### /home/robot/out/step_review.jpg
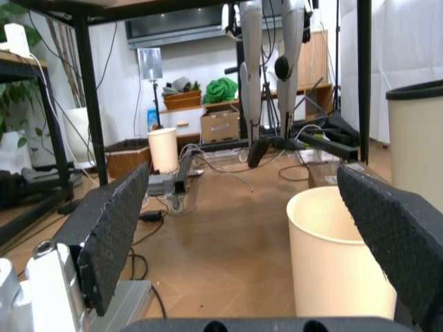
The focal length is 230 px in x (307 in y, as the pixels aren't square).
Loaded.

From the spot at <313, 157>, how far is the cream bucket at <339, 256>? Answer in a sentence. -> The spot at <313, 157> and the cream bucket at <339, 256> sit about 1.35 m from each other.
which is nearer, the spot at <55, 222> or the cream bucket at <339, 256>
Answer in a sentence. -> In this photo, of the spot at <55, 222> and the cream bucket at <339, 256>, the one closer to the camera is the cream bucket at <339, 256>.
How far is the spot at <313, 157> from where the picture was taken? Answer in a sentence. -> From the lens, the spot at <313, 157> is about 1.64 m away.
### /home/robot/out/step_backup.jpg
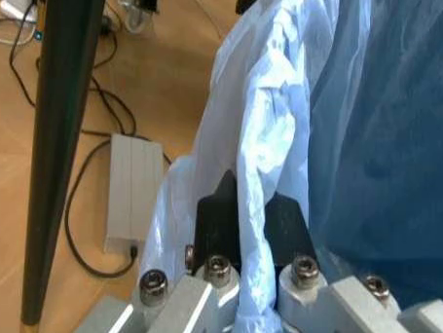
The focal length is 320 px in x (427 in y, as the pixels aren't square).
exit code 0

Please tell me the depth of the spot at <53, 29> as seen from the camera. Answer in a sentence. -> The distance between the lens and the spot at <53, 29> is 0.27 m.
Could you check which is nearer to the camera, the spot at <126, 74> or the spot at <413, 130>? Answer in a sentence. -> The spot at <126, 74> and the spot at <413, 130> differ in depth, and the closer of them is the spot at <413, 130>.
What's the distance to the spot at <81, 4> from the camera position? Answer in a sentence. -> The picture puts the spot at <81, 4> at a depth of 0.27 m.
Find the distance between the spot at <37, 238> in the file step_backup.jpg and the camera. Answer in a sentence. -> The spot at <37, 238> in the file step_backup.jpg is at a depth of 0.36 m.
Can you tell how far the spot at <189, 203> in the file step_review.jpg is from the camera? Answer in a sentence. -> By my estimate, the spot at <189, 203> in the file step_review.jpg is 1.33 m from the camera.
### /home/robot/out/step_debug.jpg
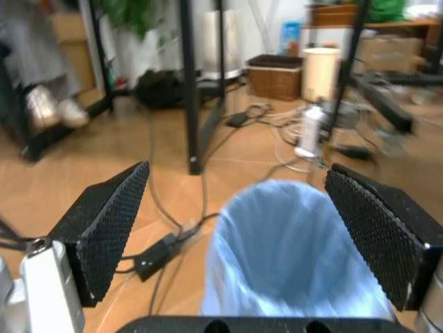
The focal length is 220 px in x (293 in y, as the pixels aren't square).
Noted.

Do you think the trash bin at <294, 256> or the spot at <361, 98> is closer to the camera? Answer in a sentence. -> Out of the trash bin at <294, 256> and the spot at <361, 98>, closest to the camera is the trash bin at <294, 256>.
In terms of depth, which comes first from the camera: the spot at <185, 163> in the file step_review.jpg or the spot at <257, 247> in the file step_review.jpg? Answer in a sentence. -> Of the two, the spot at <185, 163> in the file step_review.jpg and the spot at <257, 247> in the file step_review.jpg, the one nearest the camera is the spot at <257, 247> in the file step_review.jpg.
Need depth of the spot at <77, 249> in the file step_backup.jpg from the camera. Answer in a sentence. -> The spot at <77, 249> in the file step_backup.jpg appears at a camera distance of 0.63 m.
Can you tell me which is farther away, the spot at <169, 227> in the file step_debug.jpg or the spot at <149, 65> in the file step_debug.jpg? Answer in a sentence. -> In terms of distance to the camera, between the spot at <169, 227> in the file step_debug.jpg and the spot at <149, 65> in the file step_debug.jpg the larger belongs to the spot at <149, 65> in the file step_debug.jpg.
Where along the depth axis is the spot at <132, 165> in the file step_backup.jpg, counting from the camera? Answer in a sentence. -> The distance between the lens and the spot at <132, 165> in the file step_backup.jpg is 0.77 m.
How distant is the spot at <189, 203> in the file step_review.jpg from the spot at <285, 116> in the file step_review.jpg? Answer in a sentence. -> Measured in 3D, the distance from the spot at <285, 116> in the file step_review.jpg to the spot at <189, 203> in the file step_review.jpg is 0.66 m.
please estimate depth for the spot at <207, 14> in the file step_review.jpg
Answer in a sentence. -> The estimated depth of the spot at <207, 14> in the file step_review.jpg from the camera is 2.30 m.
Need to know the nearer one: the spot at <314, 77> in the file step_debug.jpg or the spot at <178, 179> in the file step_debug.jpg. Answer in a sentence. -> Of the spot at <314, 77> in the file step_debug.jpg and the spot at <178, 179> in the file step_debug.jpg, the lower depth value goes to the spot at <178, 179> in the file step_debug.jpg.
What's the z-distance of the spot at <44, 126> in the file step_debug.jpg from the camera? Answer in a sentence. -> Relative to the camera, the spot at <44, 126> in the file step_debug.jpg sits at a depth of 1.05 m.
